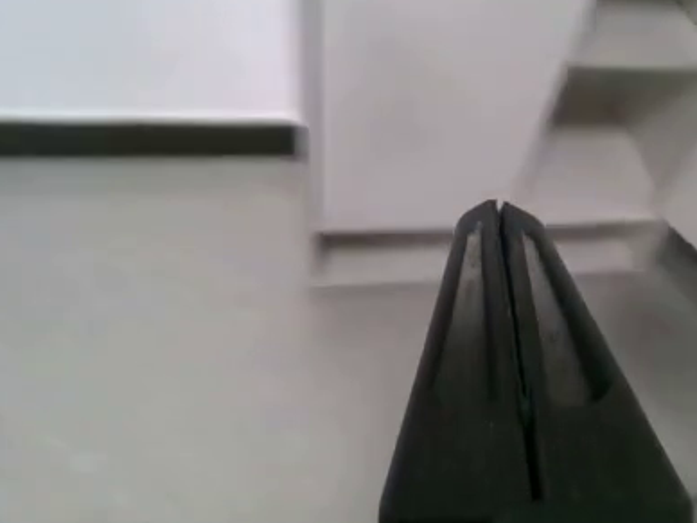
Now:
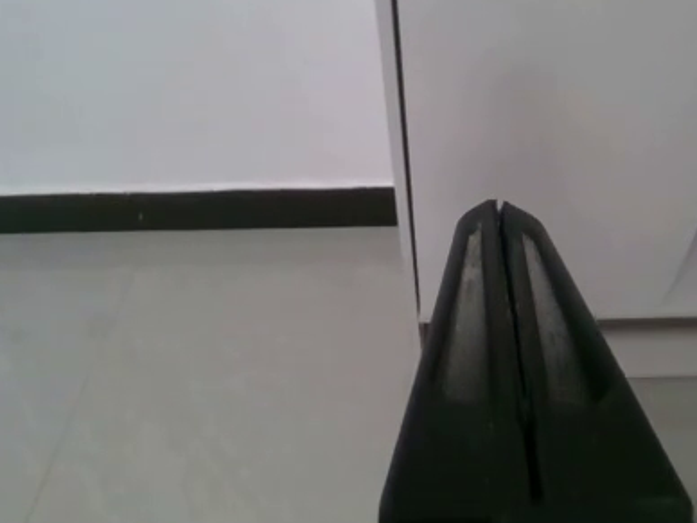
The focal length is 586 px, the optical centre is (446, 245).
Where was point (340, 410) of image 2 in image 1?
[255, 316]
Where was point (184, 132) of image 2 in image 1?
[86, 74]
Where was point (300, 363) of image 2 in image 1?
[215, 281]
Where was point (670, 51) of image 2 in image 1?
[511, 40]
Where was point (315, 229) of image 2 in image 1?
[214, 163]
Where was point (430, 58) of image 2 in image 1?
[342, 39]
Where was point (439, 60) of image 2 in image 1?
[348, 41]
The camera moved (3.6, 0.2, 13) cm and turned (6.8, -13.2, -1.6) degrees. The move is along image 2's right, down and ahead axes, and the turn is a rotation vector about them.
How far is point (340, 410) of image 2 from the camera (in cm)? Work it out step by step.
Match in image 1: (255, 316)
Lens distortion: small
Without the rotation = (255, 316) rotated by (-6.8, 13.2, 1.6) degrees = (391, 380)
Shift in x = 391 - 340 = 51 px
Pixels from centre = 391 - 446 = -55 px
Depth = (focal length * move right - pixels from centre * move ahead) / shift = (586 * 3.6 - (-55) * 13) / 51 = (2109.6 - (-715)) / 51 = 2824.6 / 51 = 55.4 cm
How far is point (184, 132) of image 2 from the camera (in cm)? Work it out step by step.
Match in image 1: (86, 74)
Lens distortion: small
Without the rotation = (86, 74) rotated by (-6.8, 13.2, 1.6) degrees = (261, 154)
Shift in x = 261 - 184 = 77 px
Pixels from centre = 261 - 446 = -185 px
Depth = (focal length * move right - pixels from centre * move ahead) / shift = (586 * 3.6 - (-185) * 13) / 77 = (2109.6 - (-2405)) / 77 = 4514.6 / 77 = 58.6 cm
